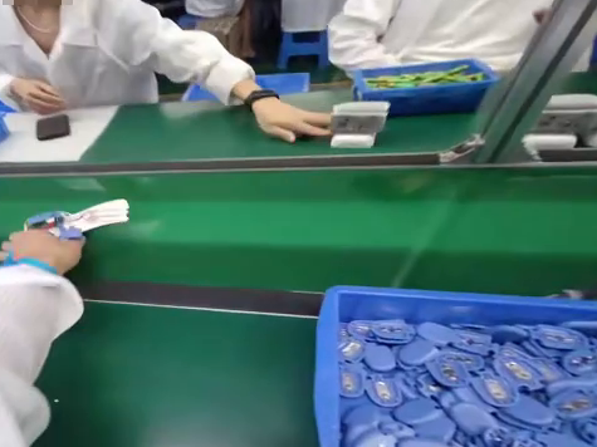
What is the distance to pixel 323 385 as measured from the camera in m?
0.272

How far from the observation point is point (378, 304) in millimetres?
384

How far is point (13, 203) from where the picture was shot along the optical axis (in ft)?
3.418

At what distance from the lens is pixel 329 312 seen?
33.0 centimetres

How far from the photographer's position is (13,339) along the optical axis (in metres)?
0.221

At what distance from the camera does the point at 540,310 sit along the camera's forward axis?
376mm

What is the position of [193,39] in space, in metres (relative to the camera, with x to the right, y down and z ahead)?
(-0.207, -0.465, 0.803)

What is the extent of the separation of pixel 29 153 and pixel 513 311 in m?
0.831

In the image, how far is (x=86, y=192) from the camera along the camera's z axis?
1.085 metres

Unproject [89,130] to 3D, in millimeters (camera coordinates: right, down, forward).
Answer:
(-464, -286, 845)

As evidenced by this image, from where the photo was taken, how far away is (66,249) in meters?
0.388

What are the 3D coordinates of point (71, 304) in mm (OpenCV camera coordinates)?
(-201, 95, 307)

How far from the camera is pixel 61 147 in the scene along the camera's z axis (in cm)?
73.9
